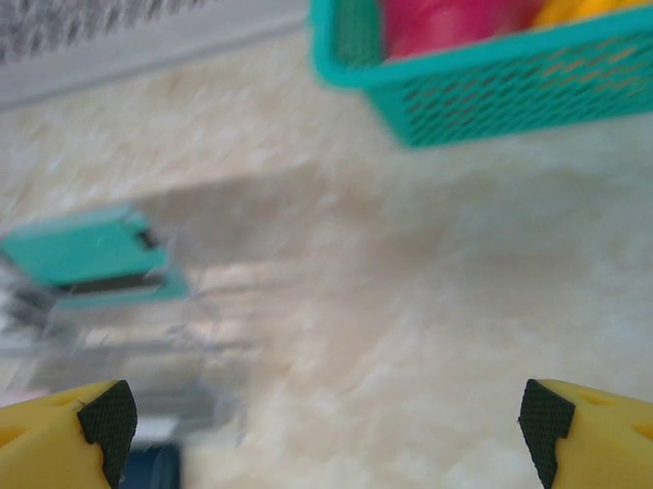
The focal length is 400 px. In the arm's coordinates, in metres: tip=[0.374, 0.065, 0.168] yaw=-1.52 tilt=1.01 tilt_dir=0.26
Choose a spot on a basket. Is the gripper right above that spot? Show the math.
Basket: at (480, 92)
Where the gripper would land: (415, 446)
Offset right in the picture: about 0.067 m
Offset up in the picture: about 0.180 m
Picture right, in the arm's axes = (cos(yaw), sin(yaw)) = (cos(-1.52), sin(-1.52)) = (0.051, -0.999)
Picture up, in the arm's axes = (-sin(yaw), cos(yaw)) = (0.999, 0.051)
Move = offset right * picture right + offset up * picture up = 0.067 * (0.051, -0.999) + 0.180 * (0.999, 0.051) = (0.183, -0.058) m
Goal = tip + move = (0.374, 0.065) + (0.183, -0.058) = (0.557, 0.007) m
Length of the move = sqrt(0.183^2 + (-0.058)^2) = 0.192 m
Lined up (within 0.02 m)? 0.192 >= 0.02, so no
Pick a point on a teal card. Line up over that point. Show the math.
Teal card: at (87, 255)
Where the gripper would land: (415, 446)
Offset right in the picture: about -0.151 m
Offset up in the picture: about 0.089 m
Picture right, in the arm's axes = (cos(yaw), sin(yaw)) = (cos(-1.52), sin(-1.52)) = (0.051, -0.999)
Picture up, in the arm's axes = (-sin(yaw), cos(yaw)) = (0.999, 0.051)
Move = offset right * picture right + offset up * picture up = -0.151 * (0.051, -0.999) + 0.089 * (0.999, 0.051) = (0.081, 0.155) m
Goal = tip + move = (0.374, 0.065) + (0.081, 0.155) = (0.455, 0.220) m
Length of the move = sqrt(0.081^2 + 0.155^2) = 0.175 m
Lined up before moving (within 0.02 m)? 0.175 >= 0.02, so no
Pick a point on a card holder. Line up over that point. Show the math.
Card holder: at (153, 467)
Where the gripper would land: (415, 446)
Offset right in the picture: about -0.154 m
Offset up in the picture: about -0.009 m
Picture right, in the arm's axes = (cos(yaw), sin(yaw)) = (cos(-1.52), sin(-1.52)) = (0.051, -0.999)
Picture up, in the arm's axes = (-sin(yaw), cos(yaw)) = (0.999, 0.051)
Move = offset right * picture right + offset up * picture up = -0.154 * (0.051, -0.999) + (-0.009) * (0.999, 0.051) = (-0.017, 0.153) m
Goal = tip + move = (0.374, 0.065) + (-0.017, 0.153) = (0.357, 0.218) m
Length of the move = sqrt((-0.017)^2 + 0.153^2) = 0.154 m
Lined up before moving (within 0.02 m)? 0.154 >= 0.02, so no
